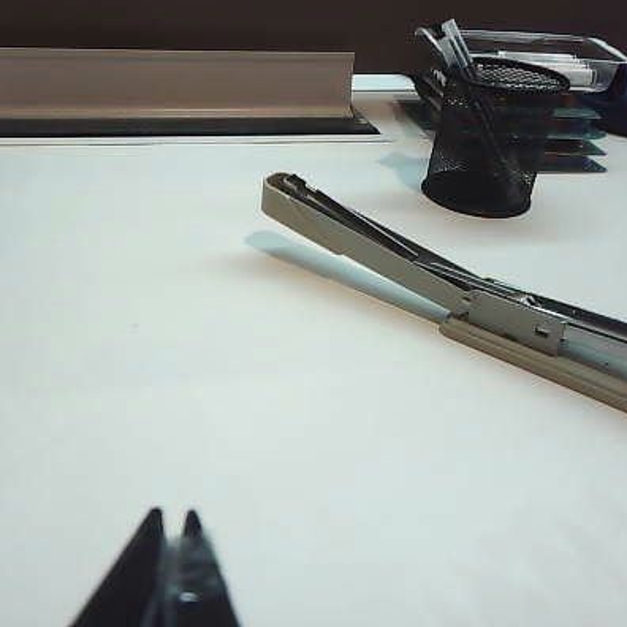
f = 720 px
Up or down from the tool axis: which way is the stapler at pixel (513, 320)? down
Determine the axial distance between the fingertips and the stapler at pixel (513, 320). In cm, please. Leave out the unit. 25.3
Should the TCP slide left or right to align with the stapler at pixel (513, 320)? right
